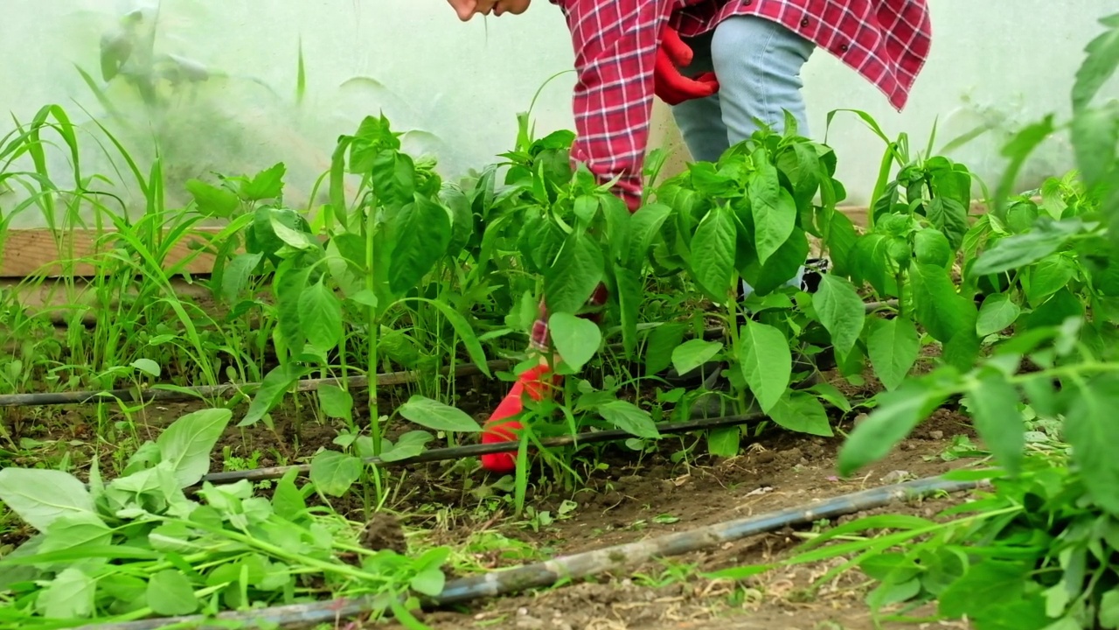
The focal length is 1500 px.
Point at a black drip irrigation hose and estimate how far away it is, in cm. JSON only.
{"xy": [489, 446], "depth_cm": 235.5}
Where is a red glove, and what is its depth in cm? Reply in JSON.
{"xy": [511, 410], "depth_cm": 246.9}
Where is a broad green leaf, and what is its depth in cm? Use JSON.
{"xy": [887, 425], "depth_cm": 147.8}
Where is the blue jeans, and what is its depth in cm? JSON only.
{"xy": [744, 87], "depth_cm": 260.1}
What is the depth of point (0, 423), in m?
2.638
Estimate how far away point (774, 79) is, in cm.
261.3
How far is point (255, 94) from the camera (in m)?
3.396
